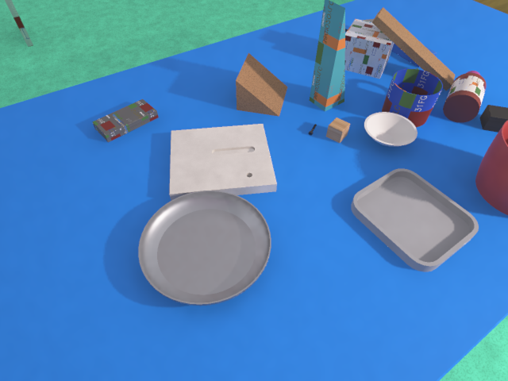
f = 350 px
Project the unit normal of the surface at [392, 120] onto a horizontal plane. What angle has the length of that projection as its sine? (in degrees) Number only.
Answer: 46
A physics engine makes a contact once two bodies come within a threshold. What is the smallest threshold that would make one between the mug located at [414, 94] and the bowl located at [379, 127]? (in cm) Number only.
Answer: 0.5
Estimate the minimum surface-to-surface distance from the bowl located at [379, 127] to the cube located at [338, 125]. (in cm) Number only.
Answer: 2.4
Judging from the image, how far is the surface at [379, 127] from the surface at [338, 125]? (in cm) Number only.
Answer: 8.4
